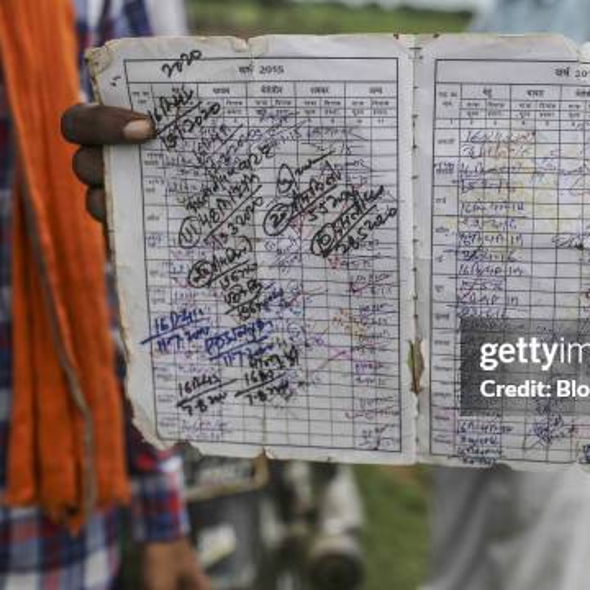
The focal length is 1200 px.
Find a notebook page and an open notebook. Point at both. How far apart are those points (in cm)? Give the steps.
Notebook page: pixel (571, 253), depth: about 52.5 cm
Open notebook: pixel (422, 246), depth: about 53.3 cm
Offset across the image: about 6.5 cm
Depth offset = 53.3 - 52.5 = 0.8 cm
Total distance = sqrt(offset across the image^2 + depth offset^2) = sqrt(6.5^2 + 0.8^2) = 6.5 cm
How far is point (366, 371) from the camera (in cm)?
54.6
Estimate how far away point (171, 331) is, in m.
0.554
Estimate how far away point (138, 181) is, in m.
0.541
